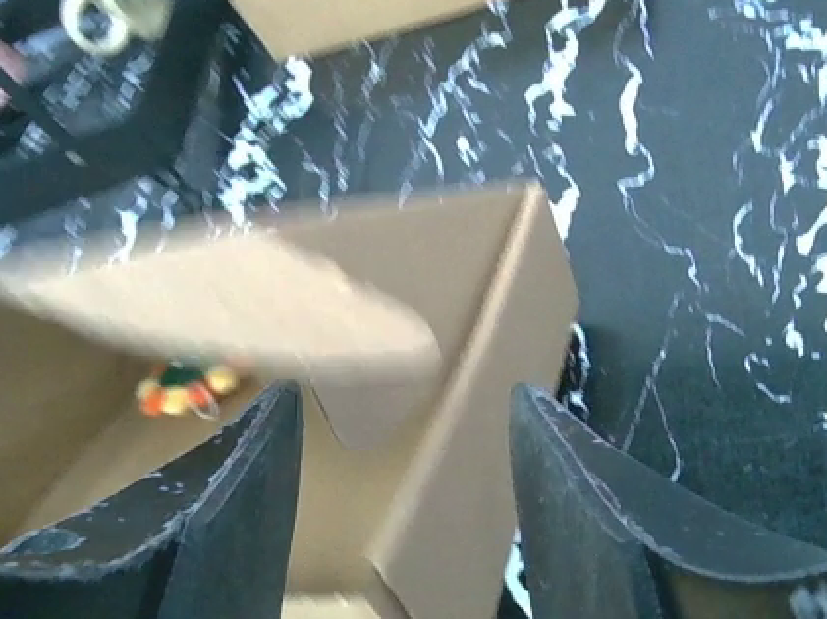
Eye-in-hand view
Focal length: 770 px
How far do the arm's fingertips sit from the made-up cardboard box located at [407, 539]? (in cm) It's 5.6 cm.
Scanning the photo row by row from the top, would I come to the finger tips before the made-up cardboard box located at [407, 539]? Yes.
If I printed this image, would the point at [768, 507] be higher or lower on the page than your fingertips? The point at [768, 507] is lower in the image.
